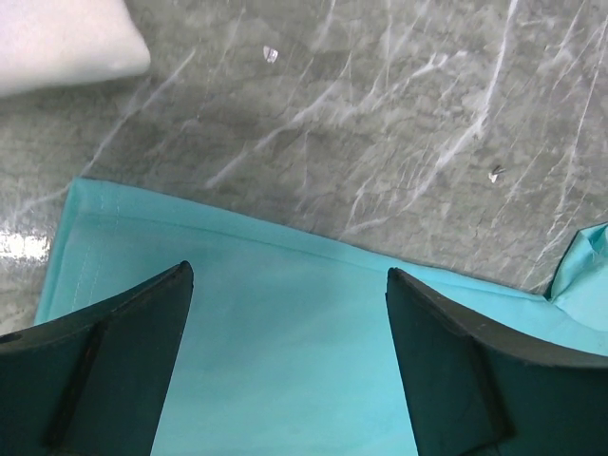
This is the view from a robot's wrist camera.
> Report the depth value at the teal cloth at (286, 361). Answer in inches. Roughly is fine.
approximately 9 in
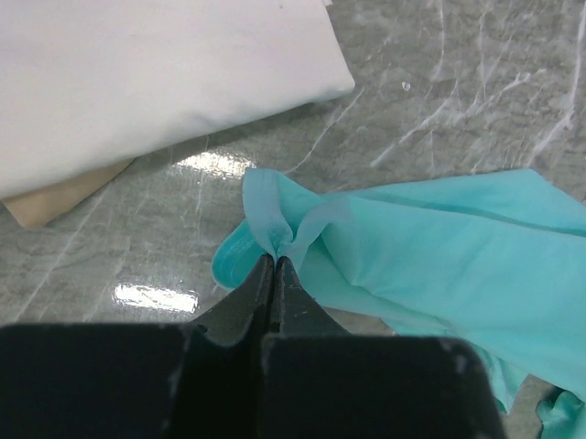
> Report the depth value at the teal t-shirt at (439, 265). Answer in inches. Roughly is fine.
approximately 9 in
